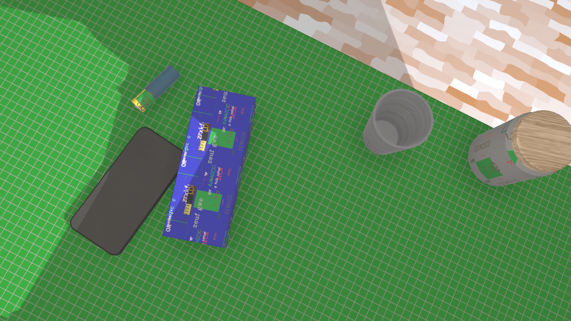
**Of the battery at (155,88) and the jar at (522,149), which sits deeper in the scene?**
Looks like the battery.

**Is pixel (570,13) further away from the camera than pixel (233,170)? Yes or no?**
Yes

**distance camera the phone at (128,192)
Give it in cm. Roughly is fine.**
The phone at (128,192) sits about 59 cm away.

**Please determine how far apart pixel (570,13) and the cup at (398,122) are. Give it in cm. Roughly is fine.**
That's roughly 128 cm.

